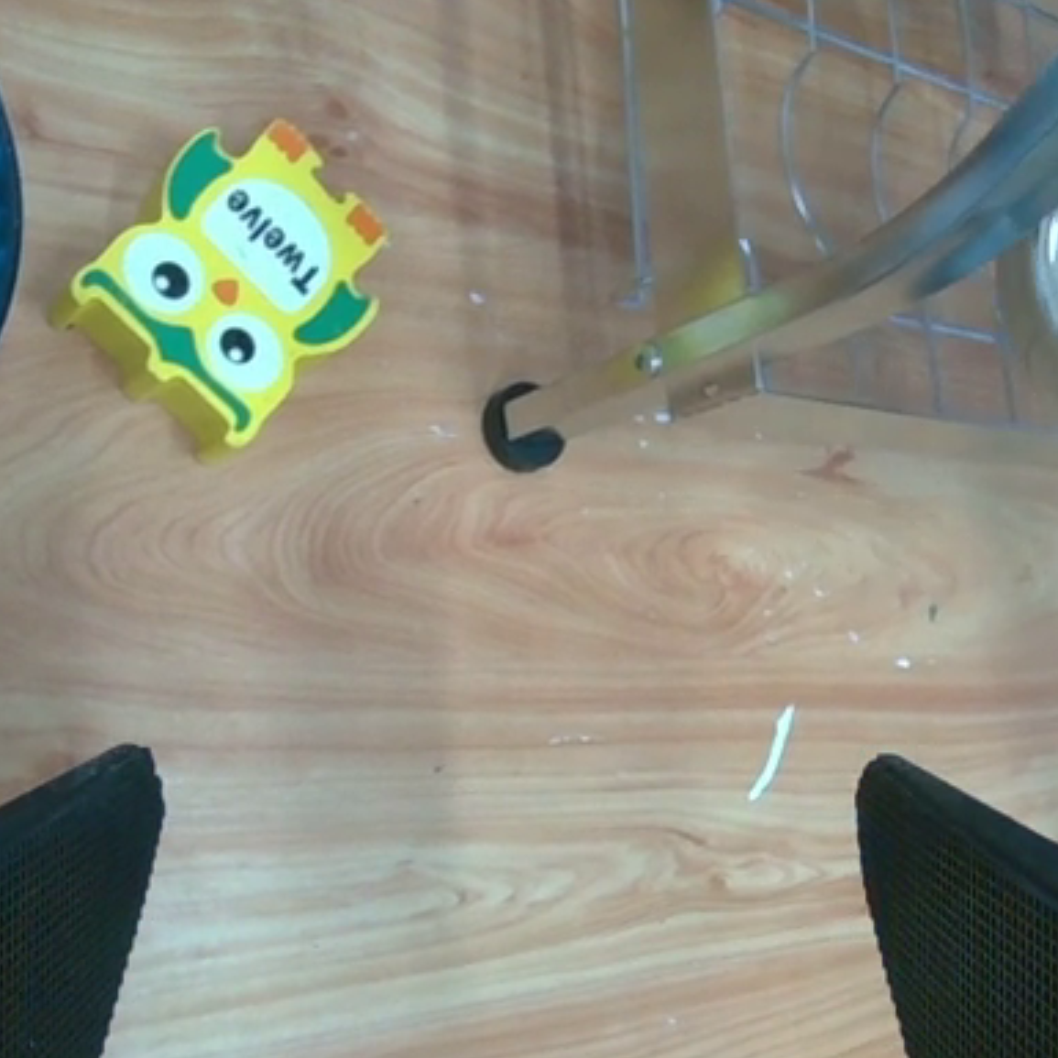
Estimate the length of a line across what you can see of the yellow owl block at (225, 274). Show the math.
True size ≈ 4.7 cm
Edge pixels: (148, 202), (313, 355)
Apparent size = sqrt((313 - 148)^2 + (355 - 202)^2) = 225 px
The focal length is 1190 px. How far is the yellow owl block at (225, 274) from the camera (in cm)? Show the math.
Distance from the camera = focal length * true size / apparent size = 1190 * 4.7 / 225 = 24.9 cm
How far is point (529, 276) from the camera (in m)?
0.328
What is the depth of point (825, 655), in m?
0.380
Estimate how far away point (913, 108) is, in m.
0.438
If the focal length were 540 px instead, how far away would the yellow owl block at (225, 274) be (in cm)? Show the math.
Distance from the camera = focal length * true size / apparent size = 540 * 4.7 / 225 = 11.3 cm
